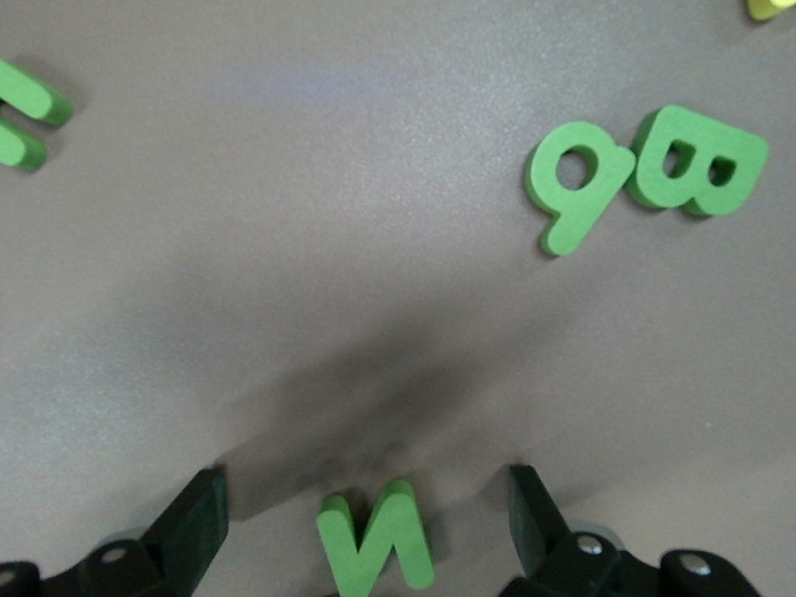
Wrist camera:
To line the gripper up with the green n-shaped letter @ (393,525), it needs to move 0.9 cm to the right.
To line the gripper up with the green foam letter @ (576,208), it needs to move 5.7 cm to the right.
To point straight at the green foam letter @ (576,208), the robot's hand shifts in its camera picture up.
The gripper's vertical error to the green n-shaped letter @ (393,525), expressed in its own frame, is 0.4 cm down.
In camera coordinates, the green n-shaped letter @ (393,525) has a depth of 14.1 cm.
